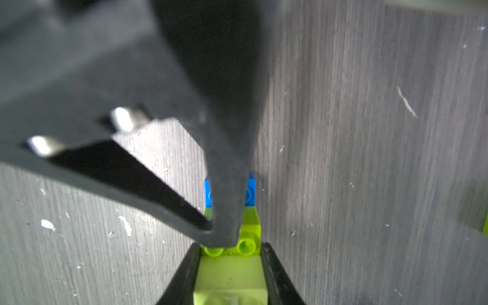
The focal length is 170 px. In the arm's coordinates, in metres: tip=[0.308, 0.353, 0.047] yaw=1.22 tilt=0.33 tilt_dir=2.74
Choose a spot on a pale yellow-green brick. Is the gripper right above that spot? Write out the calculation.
Pale yellow-green brick: pixel (229, 274)
Going straight down, the gripper lands at: (237, 251)
Error right in the image ~ -0.004 m
Error up in the image ~ 0.001 m
Image right, in the arm's axes = (cos(yaw), sin(yaw)) = (cos(1.22), sin(1.22)) = (0.344, 0.939)
Image up, in the arm's axes = (-sin(yaw), cos(yaw)) = (-0.939, 0.344)
Move = error right * image right + error up * image up = -0.004 * (0.344, 0.939) + 0.001 * (-0.939, 0.344) = (-0.002, -0.003) m
New position = tip + move = (0.308, 0.353) + (-0.002, -0.003) = (0.306, 0.350) m
Length of the move = sqrt((-0.002)**2 + (-0.003)**2) = 0.004 m
Lined up (within 0.02 m)? 0.004 < 0.02, so yes
